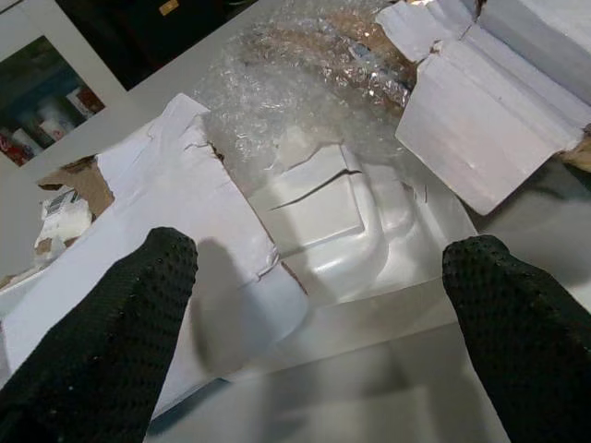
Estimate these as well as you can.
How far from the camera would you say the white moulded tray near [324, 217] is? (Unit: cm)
15.5 cm

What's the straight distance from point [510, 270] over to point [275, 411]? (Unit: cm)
11.2 cm

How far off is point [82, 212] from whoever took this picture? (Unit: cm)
23.9 cm

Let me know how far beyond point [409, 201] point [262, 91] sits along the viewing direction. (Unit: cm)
2.6 cm

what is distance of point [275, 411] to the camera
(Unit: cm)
14.9 cm

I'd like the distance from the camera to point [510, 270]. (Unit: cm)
7.6 cm

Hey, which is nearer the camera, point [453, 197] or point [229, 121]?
Point [453, 197]

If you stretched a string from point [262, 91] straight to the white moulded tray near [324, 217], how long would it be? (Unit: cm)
7.0 cm

